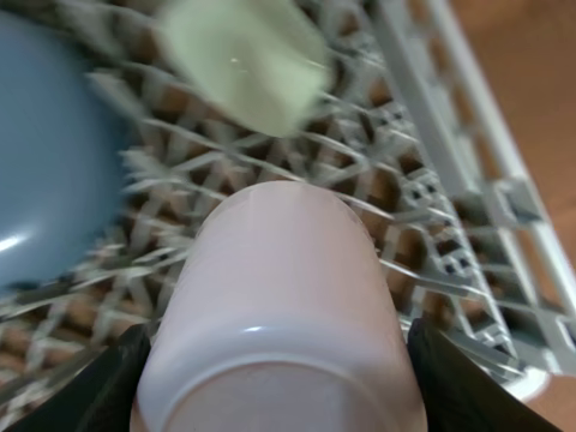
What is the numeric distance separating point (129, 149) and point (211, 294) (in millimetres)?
218

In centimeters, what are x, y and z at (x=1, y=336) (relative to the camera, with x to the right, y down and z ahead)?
(-22.8, 9.6, 30.4)

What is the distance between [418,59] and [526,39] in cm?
15.3

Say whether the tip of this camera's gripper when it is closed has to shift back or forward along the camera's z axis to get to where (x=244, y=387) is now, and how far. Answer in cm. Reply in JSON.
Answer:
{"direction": "back", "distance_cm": 1.9}

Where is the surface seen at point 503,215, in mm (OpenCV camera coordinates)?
(147, 0, 267)

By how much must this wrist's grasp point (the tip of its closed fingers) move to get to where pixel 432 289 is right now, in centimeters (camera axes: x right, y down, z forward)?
(12.2, 2.7, 23.1)

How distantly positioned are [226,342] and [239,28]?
18.4 centimetres

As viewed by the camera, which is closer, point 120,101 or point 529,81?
point 120,101

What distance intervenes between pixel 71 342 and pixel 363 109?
0.984 feet

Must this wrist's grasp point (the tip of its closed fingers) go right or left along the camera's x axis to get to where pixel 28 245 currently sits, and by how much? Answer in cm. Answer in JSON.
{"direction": "left", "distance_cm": 15.3}

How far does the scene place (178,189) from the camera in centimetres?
31.1

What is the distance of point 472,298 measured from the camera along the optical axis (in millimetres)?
328

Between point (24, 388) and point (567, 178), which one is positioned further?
point (567, 178)

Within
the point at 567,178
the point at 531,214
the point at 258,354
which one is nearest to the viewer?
the point at 258,354

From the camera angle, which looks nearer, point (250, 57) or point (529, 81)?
point (250, 57)

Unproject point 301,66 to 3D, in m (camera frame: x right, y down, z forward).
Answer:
(0.008, -0.087, 0.225)

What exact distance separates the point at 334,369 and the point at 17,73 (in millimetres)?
252

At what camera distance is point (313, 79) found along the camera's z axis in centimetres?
23.7

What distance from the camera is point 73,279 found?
299 mm

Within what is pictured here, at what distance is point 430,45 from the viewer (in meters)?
0.275

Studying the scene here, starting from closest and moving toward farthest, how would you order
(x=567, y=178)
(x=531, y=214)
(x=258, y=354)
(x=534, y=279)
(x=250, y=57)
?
1. (x=258, y=354)
2. (x=250, y=57)
3. (x=531, y=214)
4. (x=534, y=279)
5. (x=567, y=178)

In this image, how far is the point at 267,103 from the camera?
23.1cm

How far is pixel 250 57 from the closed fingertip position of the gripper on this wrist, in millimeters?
172

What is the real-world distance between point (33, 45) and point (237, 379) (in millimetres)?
256

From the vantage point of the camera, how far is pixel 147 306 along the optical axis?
30.6cm

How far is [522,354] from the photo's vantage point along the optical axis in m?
0.306

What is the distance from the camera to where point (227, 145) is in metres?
0.317
